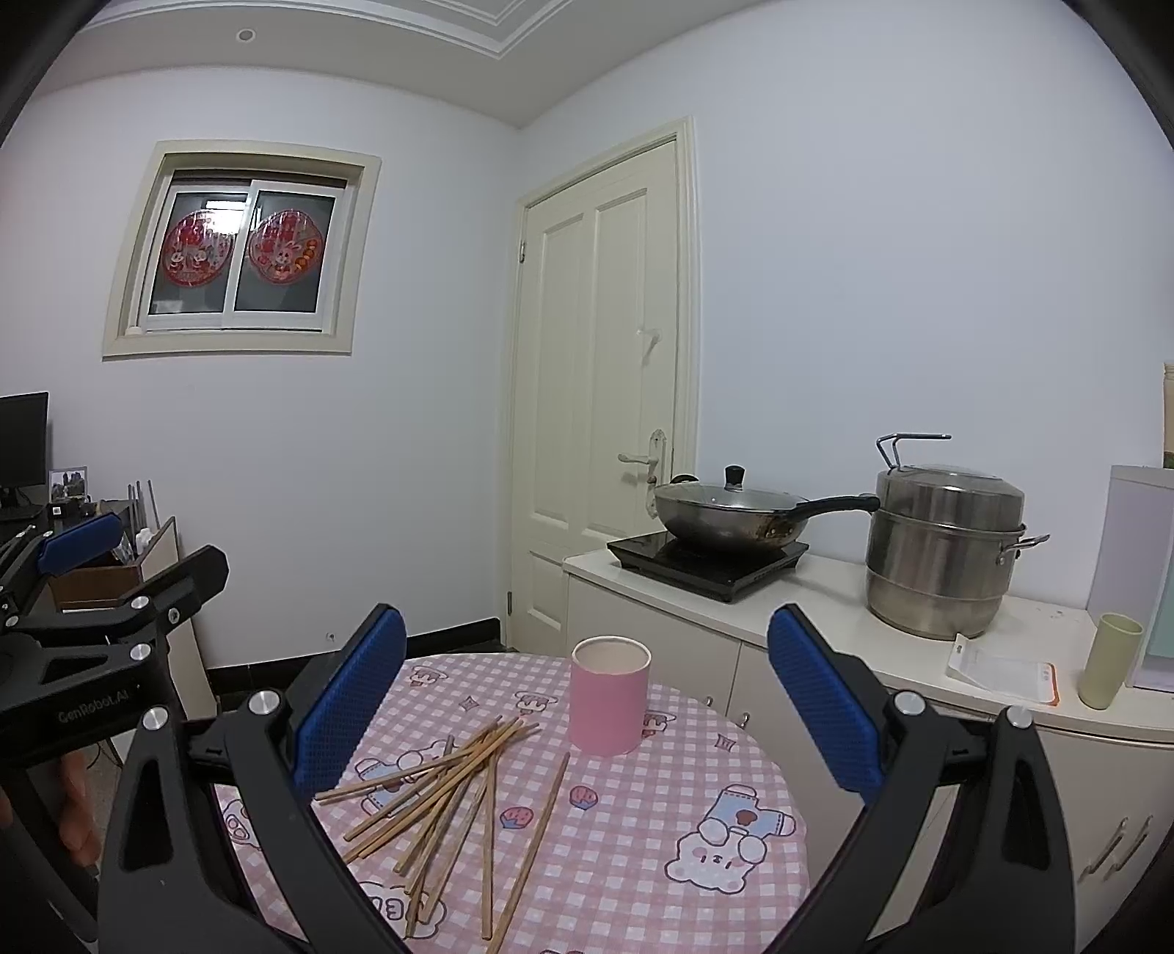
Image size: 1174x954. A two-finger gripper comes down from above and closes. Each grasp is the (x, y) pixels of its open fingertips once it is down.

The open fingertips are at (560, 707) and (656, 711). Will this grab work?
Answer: No

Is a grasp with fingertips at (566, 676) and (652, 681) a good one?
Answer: Yes

